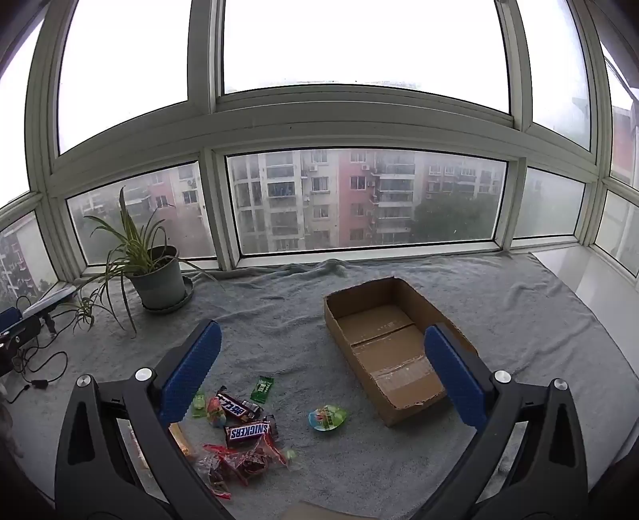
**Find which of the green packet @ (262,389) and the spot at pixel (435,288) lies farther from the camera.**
The farther one is the spot at pixel (435,288).

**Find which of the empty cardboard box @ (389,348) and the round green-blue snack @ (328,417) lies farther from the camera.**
The farther one is the empty cardboard box.

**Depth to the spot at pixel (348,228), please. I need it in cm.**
I'd say 66.5 cm.

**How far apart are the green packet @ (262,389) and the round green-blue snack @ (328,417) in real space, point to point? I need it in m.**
Around 0.114 m.

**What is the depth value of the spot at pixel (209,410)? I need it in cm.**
Depth: 28.1 cm.

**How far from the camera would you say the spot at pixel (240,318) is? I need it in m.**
Roughly 0.483 m.

